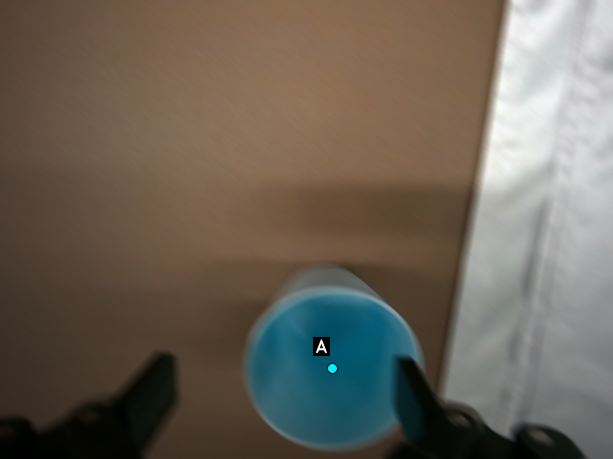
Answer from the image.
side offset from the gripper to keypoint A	Right 1.0 inches
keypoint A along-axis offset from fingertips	2.2 inches
